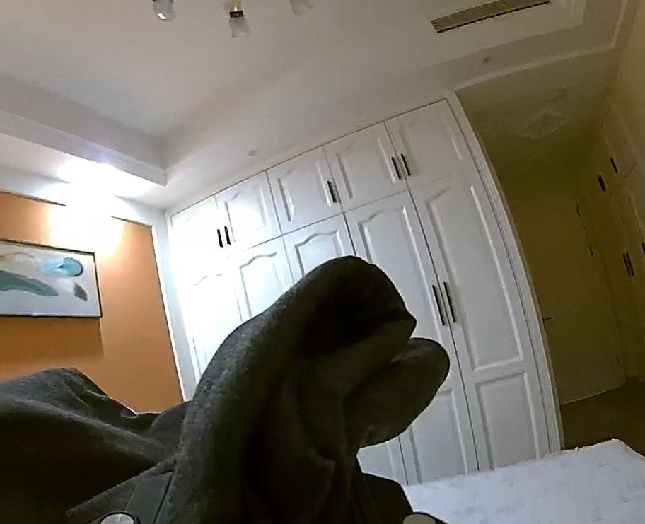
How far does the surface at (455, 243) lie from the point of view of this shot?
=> around 91.2 in
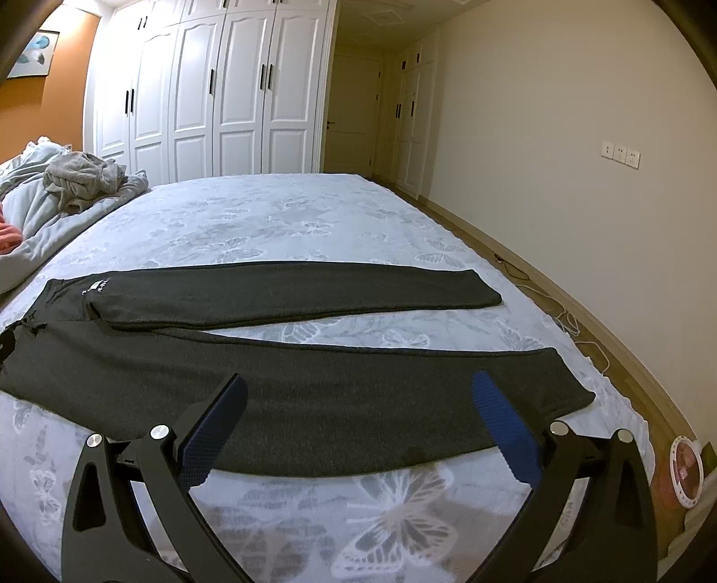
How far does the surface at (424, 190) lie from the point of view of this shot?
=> around 116.8 in
